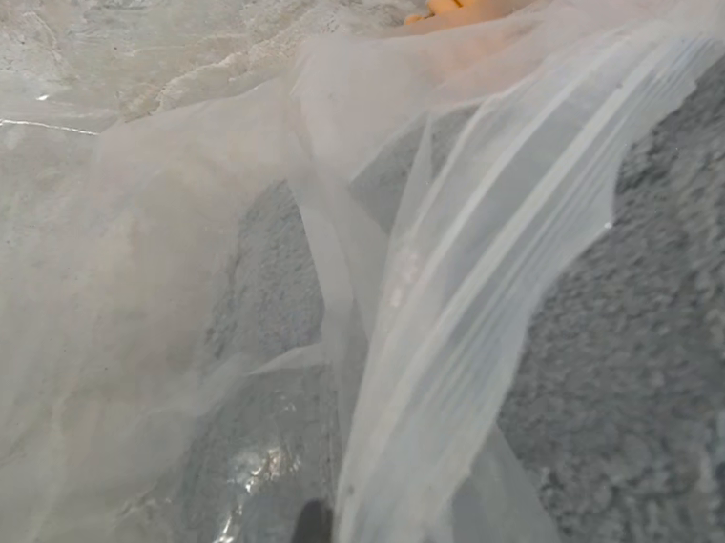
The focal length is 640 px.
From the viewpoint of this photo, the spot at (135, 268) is thirty-five centimetres away.
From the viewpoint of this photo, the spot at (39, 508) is twenty-eight centimetres away.
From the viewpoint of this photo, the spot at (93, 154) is thirty-eight centimetres away.
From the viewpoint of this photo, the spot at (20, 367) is thirty centimetres away.
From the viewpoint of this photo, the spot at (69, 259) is thirty-four centimetres away.
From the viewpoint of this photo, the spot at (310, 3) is fifty-two centimetres away.
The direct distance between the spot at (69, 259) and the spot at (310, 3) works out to thirty centimetres.
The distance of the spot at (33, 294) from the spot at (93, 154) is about nine centimetres.
